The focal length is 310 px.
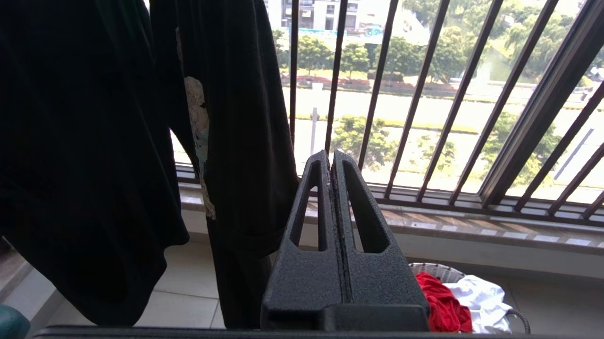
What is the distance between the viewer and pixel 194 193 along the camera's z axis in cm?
122.6

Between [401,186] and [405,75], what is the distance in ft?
1.535

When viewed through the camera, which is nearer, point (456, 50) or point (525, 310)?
point (456, 50)

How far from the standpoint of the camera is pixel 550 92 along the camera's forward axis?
0.898 metres

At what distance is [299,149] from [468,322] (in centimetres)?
73.4

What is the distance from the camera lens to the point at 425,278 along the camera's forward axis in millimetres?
907

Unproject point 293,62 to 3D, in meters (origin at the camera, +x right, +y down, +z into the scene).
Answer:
(-0.022, -0.322, 0.902)

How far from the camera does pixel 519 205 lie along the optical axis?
115.5 cm

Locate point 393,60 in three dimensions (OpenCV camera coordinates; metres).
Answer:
(0.265, -0.323, 0.885)

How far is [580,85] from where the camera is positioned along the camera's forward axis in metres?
0.890

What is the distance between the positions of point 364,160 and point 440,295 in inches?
19.44

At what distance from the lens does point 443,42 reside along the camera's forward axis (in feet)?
2.769

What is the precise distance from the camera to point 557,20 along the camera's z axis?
0.794 metres

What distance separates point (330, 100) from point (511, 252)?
3.050ft

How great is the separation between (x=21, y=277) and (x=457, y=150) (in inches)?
62.32

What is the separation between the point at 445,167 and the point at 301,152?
53.7cm

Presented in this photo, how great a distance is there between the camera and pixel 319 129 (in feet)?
3.485

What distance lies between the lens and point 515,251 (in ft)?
3.894

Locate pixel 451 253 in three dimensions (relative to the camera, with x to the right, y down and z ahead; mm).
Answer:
(602, 324, 1235)

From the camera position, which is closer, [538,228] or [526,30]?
[526,30]

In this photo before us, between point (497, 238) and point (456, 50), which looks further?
point (497, 238)
